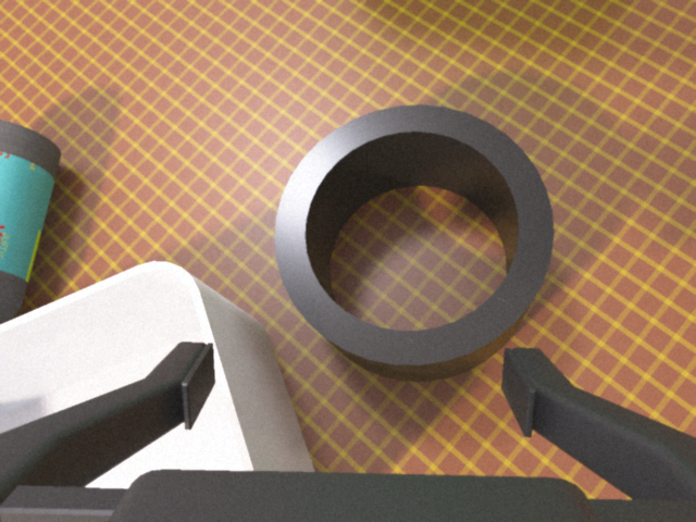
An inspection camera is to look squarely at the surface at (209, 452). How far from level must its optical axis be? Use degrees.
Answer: 90 degrees
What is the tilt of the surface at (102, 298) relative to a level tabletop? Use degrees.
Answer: 90 degrees
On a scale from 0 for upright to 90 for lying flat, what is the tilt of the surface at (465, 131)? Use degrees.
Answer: 90 degrees
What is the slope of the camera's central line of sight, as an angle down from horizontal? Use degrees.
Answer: 70 degrees
